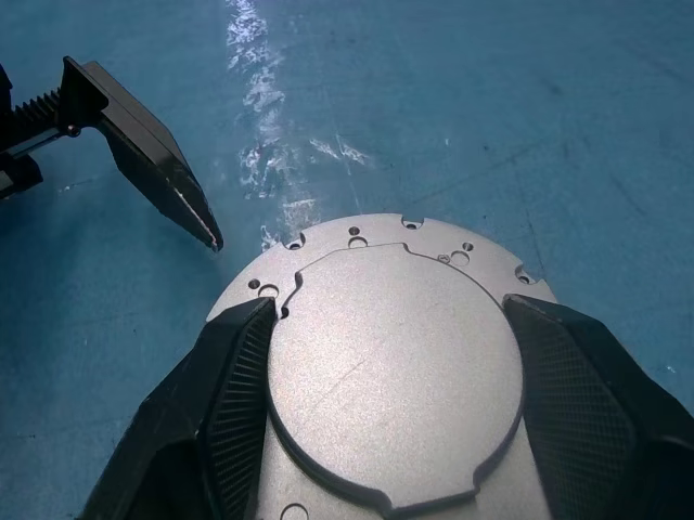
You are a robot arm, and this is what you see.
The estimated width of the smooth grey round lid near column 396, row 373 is 54 millimeters.
